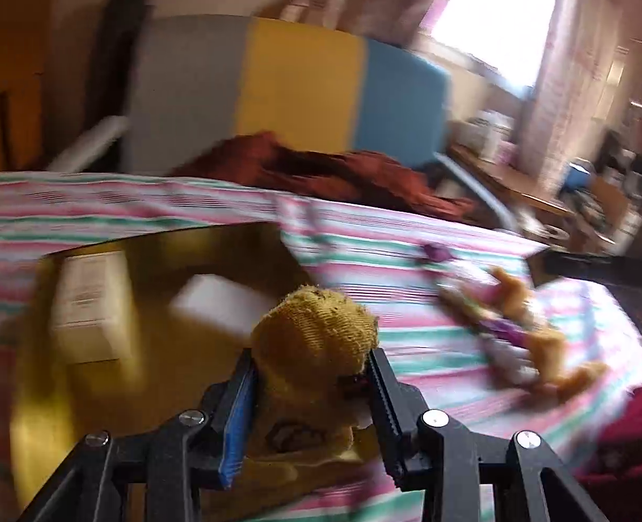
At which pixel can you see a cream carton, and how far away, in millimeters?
[90,309], 217 millimeters

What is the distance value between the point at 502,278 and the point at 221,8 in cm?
126.9

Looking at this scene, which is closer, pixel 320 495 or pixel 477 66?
pixel 320 495

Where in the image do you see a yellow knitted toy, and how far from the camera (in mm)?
[312,338], 109 mm

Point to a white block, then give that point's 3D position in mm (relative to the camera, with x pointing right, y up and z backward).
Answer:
(219, 304), at (-98, -42, -302)

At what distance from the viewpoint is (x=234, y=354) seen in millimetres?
282

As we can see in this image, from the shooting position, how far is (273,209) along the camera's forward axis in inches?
19.66

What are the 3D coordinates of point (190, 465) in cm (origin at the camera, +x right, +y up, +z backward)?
(-3.1, -4.9, -6.2)

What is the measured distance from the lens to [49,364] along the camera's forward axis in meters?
0.208

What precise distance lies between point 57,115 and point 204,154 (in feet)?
3.245

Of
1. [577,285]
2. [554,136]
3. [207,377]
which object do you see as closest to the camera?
[207,377]

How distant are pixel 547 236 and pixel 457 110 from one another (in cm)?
73.8

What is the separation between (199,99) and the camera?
34.59 inches

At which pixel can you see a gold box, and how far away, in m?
(72,387), 0.204 m

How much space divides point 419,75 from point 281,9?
58.5 cm

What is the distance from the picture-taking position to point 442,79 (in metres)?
1.035

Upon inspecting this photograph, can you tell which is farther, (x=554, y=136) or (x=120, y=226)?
(x=554, y=136)

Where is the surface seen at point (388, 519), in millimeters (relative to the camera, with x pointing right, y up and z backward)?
(53, -195, -185)

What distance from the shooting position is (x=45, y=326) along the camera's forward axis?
0.740 ft

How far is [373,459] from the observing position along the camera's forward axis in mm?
227

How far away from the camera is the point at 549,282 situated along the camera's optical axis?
207 mm
